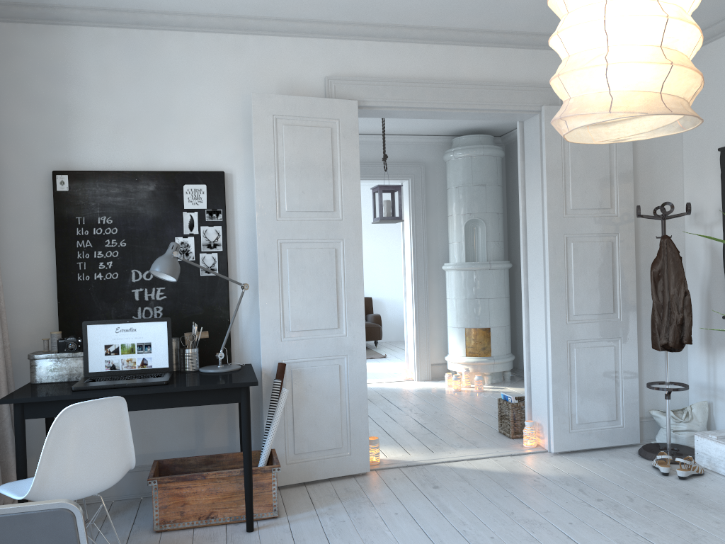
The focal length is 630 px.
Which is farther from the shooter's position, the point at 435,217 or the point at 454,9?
the point at 435,217

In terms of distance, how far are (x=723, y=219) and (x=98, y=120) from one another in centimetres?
399

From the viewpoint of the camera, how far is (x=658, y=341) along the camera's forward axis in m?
4.08

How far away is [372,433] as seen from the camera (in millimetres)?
4989

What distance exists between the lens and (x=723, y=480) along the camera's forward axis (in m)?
3.65

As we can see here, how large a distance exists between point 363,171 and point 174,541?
4.81m

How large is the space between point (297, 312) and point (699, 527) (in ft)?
7.77

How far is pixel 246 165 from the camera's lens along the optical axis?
3833 millimetres

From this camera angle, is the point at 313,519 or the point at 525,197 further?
the point at 525,197

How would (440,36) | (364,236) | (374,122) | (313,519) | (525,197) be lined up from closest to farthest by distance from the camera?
(313,519), (440,36), (525,197), (374,122), (364,236)

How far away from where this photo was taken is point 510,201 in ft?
24.3

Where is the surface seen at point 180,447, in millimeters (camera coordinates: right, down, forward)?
(-1093, 981, 3763)

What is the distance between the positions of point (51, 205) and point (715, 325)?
4.31 metres

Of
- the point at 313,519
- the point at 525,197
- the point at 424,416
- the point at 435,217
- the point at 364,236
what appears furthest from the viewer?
the point at 364,236

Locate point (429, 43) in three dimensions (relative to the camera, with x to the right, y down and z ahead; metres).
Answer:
(0.44, -1.56, 4.09)

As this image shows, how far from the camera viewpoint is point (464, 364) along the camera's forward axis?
685cm

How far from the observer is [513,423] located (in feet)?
15.7

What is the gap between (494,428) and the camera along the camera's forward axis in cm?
499

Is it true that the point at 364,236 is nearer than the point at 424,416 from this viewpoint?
No

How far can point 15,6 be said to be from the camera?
3.45m

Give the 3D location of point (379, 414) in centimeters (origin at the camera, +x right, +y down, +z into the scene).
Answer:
(15, 117, 561)

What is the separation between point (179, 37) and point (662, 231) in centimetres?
328

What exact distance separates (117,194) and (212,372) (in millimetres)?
1175
